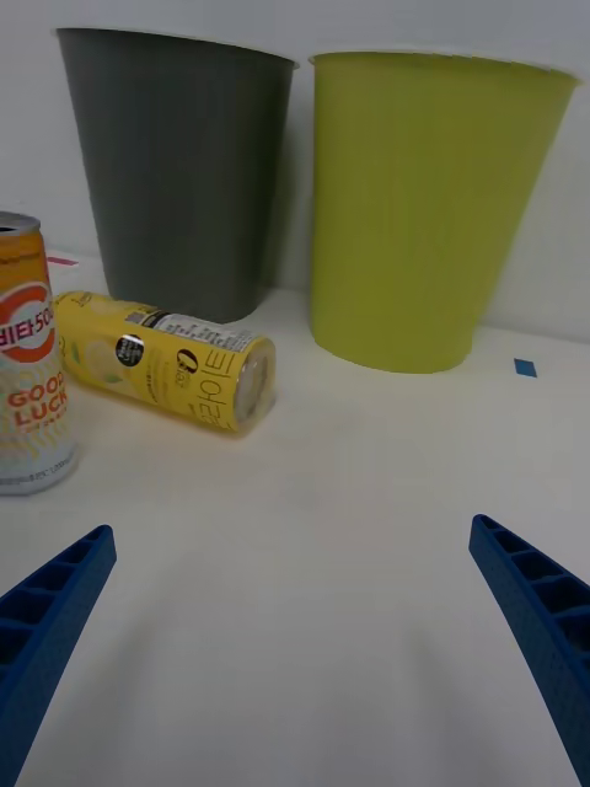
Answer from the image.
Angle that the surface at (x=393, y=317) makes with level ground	86 deg
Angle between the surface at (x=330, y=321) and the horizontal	85 deg
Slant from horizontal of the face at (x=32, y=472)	89 deg
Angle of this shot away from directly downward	60 deg
